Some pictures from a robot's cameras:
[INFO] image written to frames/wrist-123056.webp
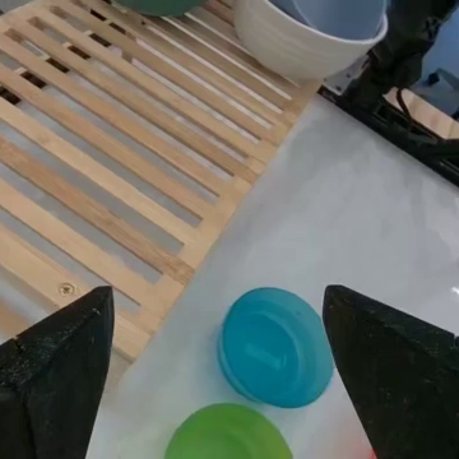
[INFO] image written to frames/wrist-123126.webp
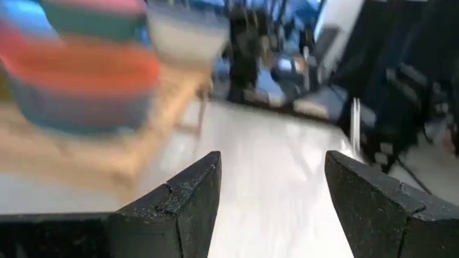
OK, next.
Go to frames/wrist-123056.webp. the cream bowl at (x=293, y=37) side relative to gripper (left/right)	right
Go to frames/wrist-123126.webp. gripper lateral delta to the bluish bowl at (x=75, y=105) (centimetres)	left: 15.1
